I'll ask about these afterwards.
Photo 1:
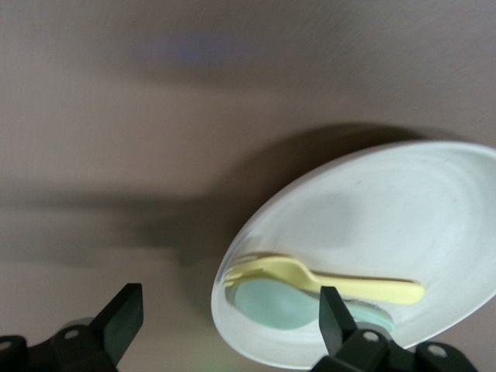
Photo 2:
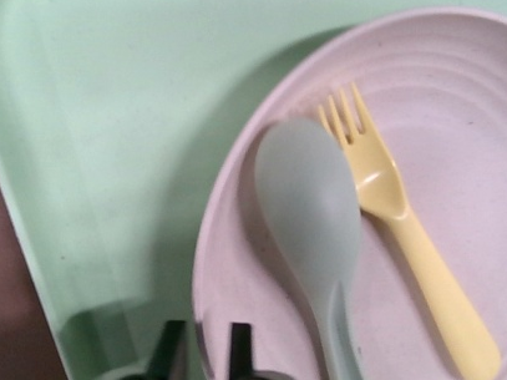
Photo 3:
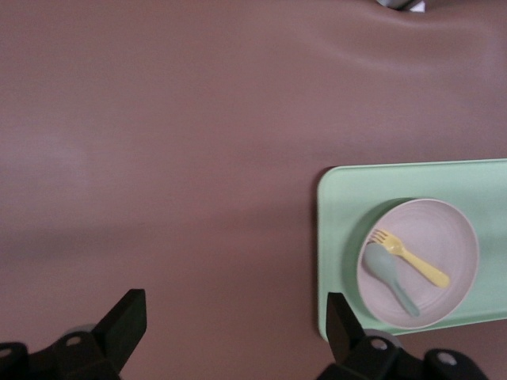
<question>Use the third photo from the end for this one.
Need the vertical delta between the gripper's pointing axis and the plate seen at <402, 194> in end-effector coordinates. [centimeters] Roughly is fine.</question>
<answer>Up: 6 cm.</answer>
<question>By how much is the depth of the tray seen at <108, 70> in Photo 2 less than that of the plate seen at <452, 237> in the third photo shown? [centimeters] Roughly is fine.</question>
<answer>30 cm.</answer>
